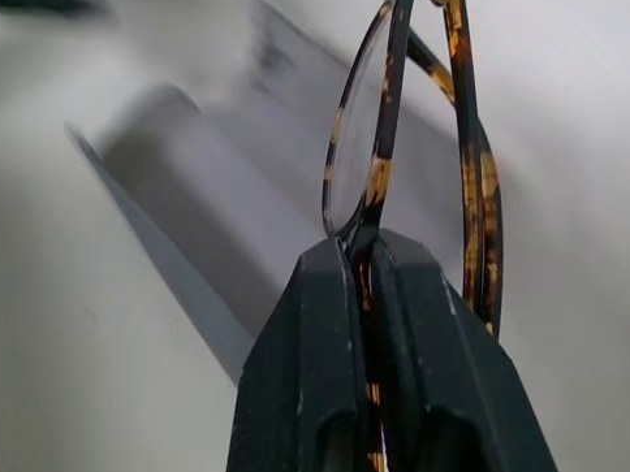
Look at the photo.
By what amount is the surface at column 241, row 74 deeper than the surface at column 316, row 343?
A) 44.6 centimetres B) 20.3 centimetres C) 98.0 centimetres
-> B) 20.3 centimetres
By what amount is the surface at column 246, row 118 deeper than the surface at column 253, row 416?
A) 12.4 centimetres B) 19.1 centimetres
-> B) 19.1 centimetres
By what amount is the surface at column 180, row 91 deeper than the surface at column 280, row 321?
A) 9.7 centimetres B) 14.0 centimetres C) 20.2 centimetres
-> C) 20.2 centimetres
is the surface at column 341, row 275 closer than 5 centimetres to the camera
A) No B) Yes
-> A) No
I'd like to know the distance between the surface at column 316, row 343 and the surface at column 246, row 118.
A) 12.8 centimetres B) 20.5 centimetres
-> B) 20.5 centimetres
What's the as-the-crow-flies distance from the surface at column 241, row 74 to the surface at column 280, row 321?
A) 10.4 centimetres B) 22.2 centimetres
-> B) 22.2 centimetres
